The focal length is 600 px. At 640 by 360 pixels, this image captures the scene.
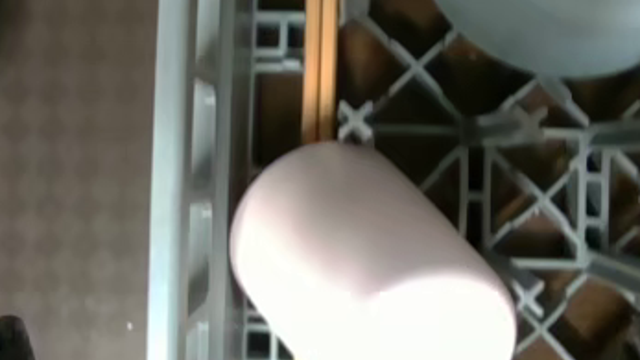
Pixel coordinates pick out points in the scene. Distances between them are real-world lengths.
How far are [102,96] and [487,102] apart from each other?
0.575 feet

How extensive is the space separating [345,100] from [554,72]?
0.090 metres

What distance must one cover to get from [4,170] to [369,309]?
200mm

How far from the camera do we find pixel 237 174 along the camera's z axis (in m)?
0.236

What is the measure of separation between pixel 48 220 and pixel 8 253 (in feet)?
0.082

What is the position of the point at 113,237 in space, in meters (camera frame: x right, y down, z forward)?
(-0.095, 0.026, 0.275)

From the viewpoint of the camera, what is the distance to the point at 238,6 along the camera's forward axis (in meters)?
0.232

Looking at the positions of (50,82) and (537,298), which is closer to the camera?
(537,298)

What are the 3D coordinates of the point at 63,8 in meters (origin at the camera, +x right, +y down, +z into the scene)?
(-0.120, -0.080, 0.274)

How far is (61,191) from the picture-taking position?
276 millimetres

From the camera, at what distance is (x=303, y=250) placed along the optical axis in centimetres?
17.9

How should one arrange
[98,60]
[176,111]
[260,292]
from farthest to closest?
[98,60] > [260,292] > [176,111]

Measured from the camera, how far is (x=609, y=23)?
179 mm

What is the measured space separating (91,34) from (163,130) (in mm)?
127

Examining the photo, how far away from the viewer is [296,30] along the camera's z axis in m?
0.259

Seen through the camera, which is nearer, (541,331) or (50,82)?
(541,331)

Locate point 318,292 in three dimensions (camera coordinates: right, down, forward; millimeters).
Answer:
(-1, 31, 168)

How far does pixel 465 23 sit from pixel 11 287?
23.1 cm

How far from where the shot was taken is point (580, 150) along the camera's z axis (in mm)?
249

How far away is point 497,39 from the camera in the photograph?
20.9cm

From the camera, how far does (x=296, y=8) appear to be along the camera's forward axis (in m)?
0.267

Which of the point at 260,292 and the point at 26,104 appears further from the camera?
the point at 26,104

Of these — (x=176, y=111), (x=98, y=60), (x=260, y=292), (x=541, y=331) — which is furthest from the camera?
(x=98, y=60)
